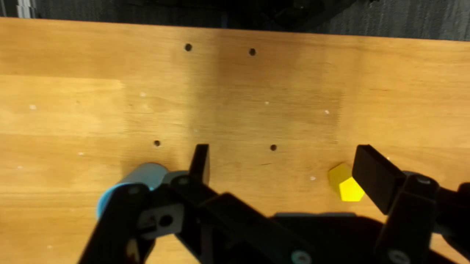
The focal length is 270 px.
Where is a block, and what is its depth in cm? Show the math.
Pixel: (345, 186)
Opposite edges: (335, 167), (354, 201)
Apparent size = √((354 − 335)² + (201 − 167)²) = 39 px
Real size ≈ 5.3 cm
Distance = focal length × real size / apparent size = 270 × 5.3 / 39 = 36.7 cm
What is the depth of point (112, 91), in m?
0.362
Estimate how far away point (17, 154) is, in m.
0.382
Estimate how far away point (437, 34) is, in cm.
116.6
